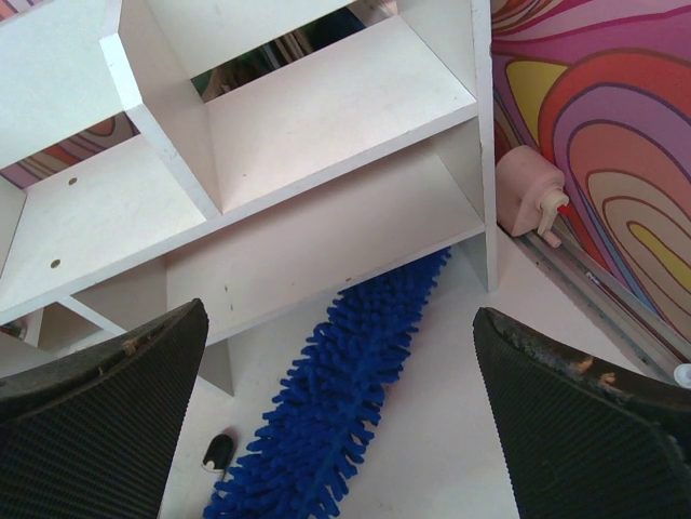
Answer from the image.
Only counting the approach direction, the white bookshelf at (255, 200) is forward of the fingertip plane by 13.2cm.
